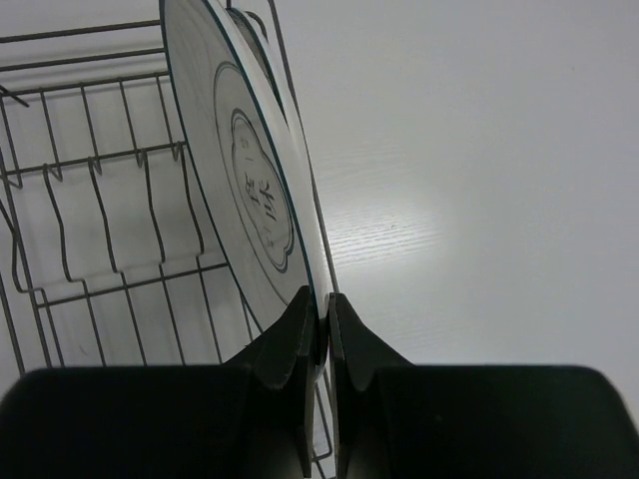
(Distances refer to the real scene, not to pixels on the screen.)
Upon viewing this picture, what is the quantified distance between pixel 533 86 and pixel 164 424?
49.4 cm

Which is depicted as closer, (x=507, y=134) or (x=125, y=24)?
(x=125, y=24)

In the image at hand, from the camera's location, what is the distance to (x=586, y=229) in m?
0.43

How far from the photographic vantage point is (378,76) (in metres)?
0.39

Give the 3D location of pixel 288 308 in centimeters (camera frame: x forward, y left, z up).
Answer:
(12.1, 1.2, -2.0)

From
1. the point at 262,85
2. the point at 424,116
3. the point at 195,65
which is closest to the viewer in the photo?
the point at 262,85

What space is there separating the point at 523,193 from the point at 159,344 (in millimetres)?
394

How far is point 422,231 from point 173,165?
246 millimetres

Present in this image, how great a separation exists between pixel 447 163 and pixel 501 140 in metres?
0.07

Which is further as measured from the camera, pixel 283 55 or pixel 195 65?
pixel 283 55

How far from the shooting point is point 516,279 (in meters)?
0.42

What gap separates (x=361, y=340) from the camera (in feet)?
0.31

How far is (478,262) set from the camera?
408 millimetres

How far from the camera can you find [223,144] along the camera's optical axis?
185mm

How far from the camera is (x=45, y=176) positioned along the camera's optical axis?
329 millimetres

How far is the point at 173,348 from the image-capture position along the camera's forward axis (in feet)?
1.15

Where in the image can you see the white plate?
(251, 191)

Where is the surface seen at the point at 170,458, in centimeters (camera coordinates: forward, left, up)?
(2.9, 1.2, -1.6)
